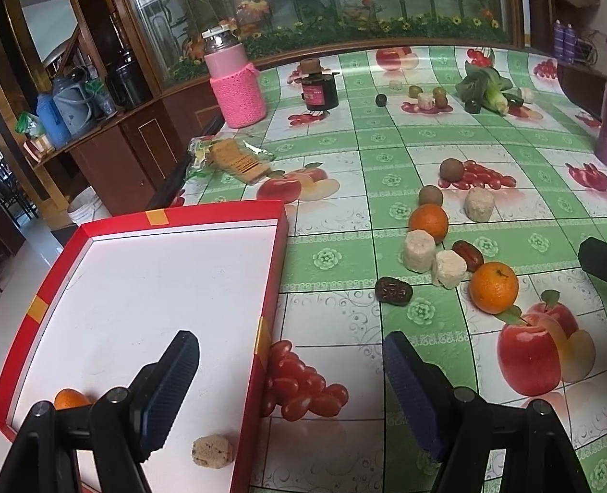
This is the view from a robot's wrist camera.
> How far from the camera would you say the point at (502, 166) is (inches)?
10.8 in
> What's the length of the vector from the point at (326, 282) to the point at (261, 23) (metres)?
1.301 m
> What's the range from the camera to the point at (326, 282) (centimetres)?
22.2 cm
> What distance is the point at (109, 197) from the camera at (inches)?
56.0 in
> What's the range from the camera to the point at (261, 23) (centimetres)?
102.3 cm
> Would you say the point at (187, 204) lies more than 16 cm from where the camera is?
Yep
